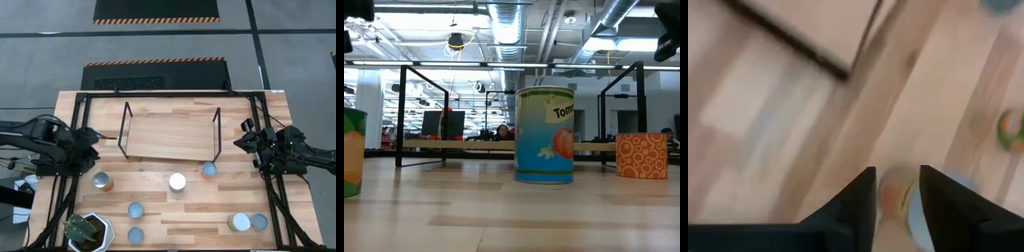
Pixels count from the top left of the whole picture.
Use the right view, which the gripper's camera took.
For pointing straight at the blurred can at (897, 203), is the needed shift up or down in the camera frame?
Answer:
down
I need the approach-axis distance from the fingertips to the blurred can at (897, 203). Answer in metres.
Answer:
0.143
